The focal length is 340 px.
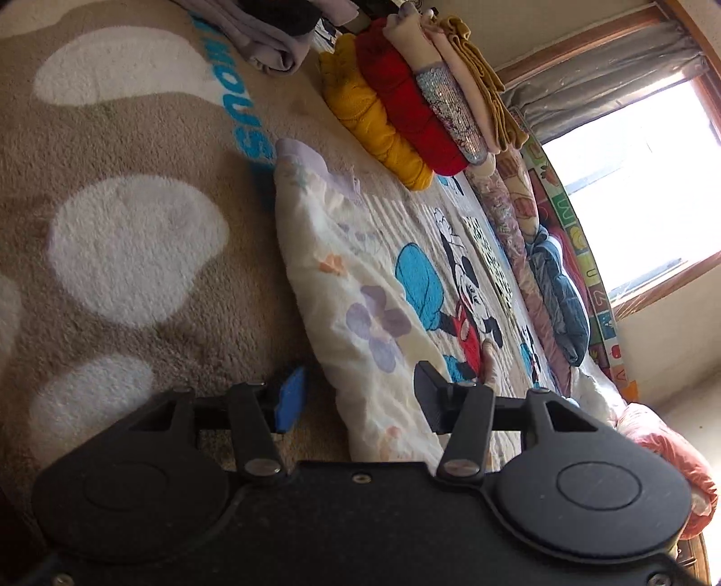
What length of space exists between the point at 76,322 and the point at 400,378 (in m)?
0.15

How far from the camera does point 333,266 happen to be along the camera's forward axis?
0.559ft

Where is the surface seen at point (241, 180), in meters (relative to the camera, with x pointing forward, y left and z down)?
(0.168, 0.066, -0.060)

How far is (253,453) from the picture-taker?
63mm

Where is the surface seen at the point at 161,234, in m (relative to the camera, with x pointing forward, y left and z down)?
(0.117, 0.080, -0.023)

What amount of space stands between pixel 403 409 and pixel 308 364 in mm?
57

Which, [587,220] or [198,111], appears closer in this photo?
[198,111]

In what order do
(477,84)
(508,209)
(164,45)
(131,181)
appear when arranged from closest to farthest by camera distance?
(131,181)
(164,45)
(477,84)
(508,209)

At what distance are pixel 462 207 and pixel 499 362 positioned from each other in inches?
18.75

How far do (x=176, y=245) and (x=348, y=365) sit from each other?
0.09 metres

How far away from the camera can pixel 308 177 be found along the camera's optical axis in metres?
0.17

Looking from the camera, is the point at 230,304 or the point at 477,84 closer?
the point at 230,304

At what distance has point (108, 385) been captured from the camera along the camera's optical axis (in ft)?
0.27

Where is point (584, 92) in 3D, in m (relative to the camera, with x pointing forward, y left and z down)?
(1.214, -1.141, -1.018)

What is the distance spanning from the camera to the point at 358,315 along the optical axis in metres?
0.17

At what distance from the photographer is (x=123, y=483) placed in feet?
0.15

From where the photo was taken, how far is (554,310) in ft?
4.05

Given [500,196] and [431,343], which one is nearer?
[431,343]

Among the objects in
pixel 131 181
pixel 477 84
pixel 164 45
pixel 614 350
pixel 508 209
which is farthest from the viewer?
pixel 614 350

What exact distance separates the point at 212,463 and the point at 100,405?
5.5cm

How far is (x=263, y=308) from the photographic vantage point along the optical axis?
149mm

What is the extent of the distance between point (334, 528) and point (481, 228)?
3.308ft

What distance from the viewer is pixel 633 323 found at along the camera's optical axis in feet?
4.75
